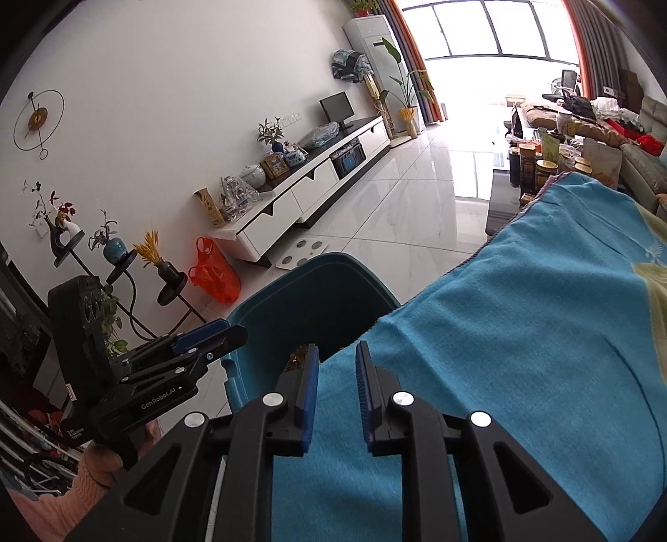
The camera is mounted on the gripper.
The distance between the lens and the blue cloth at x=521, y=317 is 0.4 ft.
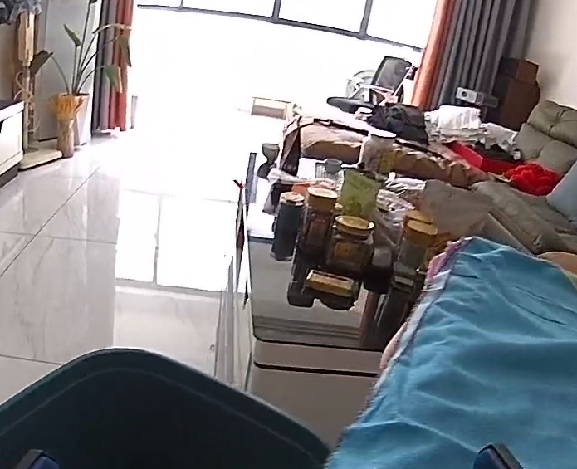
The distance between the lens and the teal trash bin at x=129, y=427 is 1.0 ft.
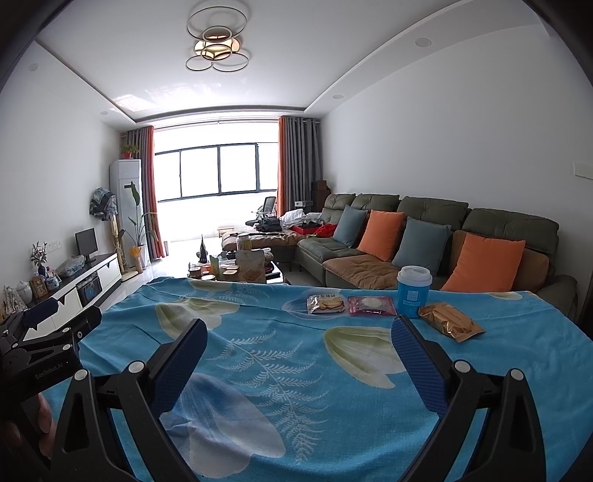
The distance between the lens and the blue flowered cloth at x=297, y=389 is 0.7 ft.
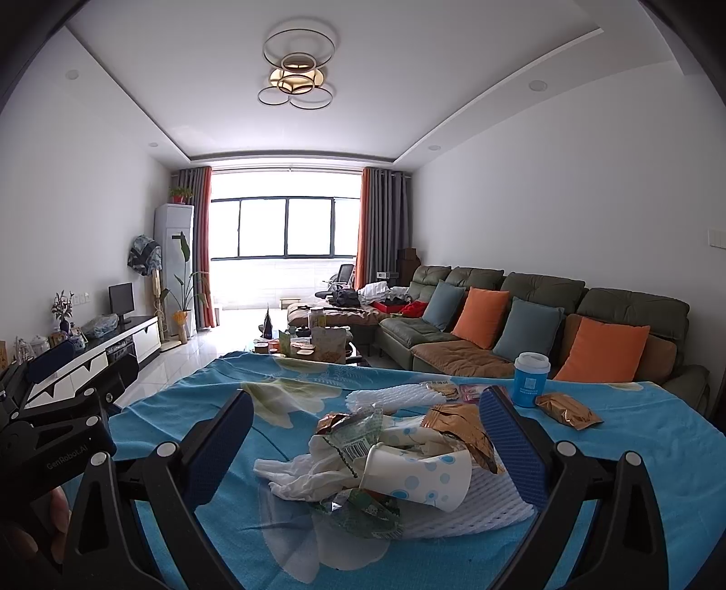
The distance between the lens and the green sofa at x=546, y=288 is 5.0 ft.
